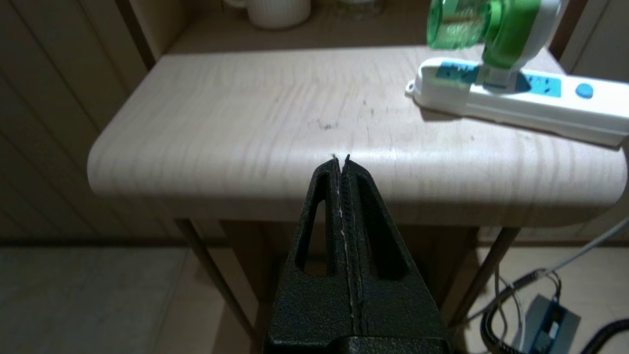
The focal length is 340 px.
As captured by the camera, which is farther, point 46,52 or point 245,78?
point 46,52

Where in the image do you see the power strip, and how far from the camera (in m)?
(526,97), 0.283 m

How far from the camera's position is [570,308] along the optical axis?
2.883 feet

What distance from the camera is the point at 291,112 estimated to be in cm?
34.4

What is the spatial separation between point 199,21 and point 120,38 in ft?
0.681

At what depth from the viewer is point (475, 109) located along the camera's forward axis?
0.305 metres

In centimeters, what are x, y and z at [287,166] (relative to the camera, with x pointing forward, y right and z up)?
(29.9, -2.3, 0.9)

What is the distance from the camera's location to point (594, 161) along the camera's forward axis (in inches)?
10.71

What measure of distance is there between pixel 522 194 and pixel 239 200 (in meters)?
0.241

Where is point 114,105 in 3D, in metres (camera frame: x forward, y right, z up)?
(0.735, -0.433, 0.154)

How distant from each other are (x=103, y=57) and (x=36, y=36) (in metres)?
0.120

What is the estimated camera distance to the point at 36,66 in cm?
68.0

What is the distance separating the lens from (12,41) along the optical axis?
2.117ft

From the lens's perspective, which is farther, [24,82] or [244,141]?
[24,82]

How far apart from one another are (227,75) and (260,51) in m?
0.066

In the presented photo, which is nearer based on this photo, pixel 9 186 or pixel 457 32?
pixel 457 32

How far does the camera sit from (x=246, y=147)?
0.313 m

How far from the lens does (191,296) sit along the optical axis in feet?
3.253
